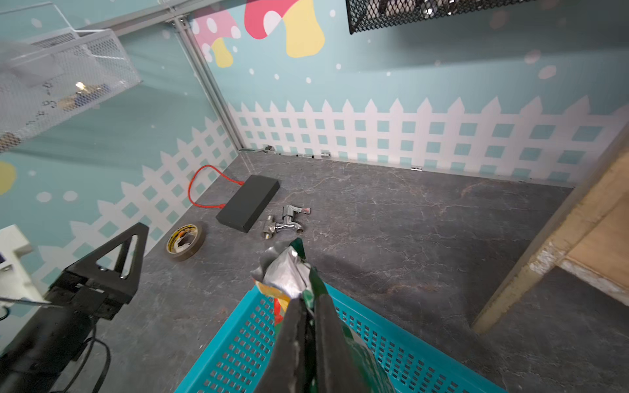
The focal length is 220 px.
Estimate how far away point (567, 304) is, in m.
0.32
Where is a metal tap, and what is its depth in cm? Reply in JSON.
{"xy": [274, 227], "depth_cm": 51.1}
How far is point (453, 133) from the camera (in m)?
0.50
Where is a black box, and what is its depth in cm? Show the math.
Pixel: (239, 215)
Edges: (230, 226), (265, 176)
Apparent span = sqrt((265 - 230)**2 + (226 - 176)**2) = 61 px
Real span ~ 16.4 cm
Distance from the camera = focal length * real span / apparent span = 220 * 16.4 / 61 = 59.1 cm
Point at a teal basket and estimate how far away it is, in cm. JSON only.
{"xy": [228, 369], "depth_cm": 29.7}
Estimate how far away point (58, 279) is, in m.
0.23
